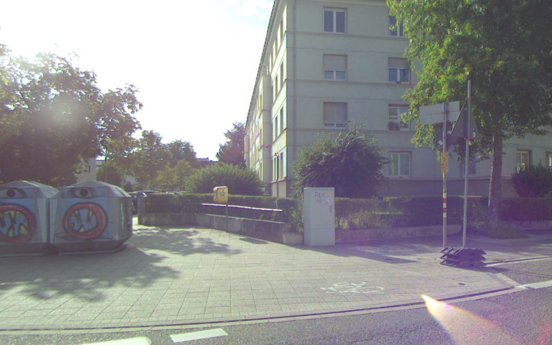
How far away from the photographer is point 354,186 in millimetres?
17266

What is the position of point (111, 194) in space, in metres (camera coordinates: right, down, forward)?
(-3.71, 0.48, 10.64)

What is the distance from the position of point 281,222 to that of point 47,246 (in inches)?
220

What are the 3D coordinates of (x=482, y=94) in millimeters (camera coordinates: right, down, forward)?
(5534, -2007, 11903)

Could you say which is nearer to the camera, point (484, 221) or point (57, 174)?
point (484, 221)

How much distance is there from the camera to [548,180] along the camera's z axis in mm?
21006

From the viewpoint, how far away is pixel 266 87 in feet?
131

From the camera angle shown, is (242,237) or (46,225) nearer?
(46,225)

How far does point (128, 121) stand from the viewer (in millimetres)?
21574

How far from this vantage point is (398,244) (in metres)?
11.6

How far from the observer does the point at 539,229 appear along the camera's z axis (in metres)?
15.3

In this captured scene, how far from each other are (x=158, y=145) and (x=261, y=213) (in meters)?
40.1

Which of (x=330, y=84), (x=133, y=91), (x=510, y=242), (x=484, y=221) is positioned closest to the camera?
(x=510, y=242)

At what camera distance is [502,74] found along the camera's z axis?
457 inches

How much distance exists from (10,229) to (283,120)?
2046 cm

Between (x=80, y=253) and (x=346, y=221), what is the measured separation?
6.77 metres

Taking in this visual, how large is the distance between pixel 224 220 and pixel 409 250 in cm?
654

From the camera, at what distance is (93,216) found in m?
10.6

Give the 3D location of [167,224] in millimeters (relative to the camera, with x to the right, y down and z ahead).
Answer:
(-3774, 1768, 16232)

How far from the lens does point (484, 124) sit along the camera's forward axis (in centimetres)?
1368

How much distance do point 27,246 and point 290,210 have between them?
6134mm

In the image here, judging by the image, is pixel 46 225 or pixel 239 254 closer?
pixel 239 254

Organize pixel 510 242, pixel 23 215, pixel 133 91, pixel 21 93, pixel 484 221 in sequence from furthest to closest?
pixel 133 91
pixel 21 93
pixel 484 221
pixel 510 242
pixel 23 215
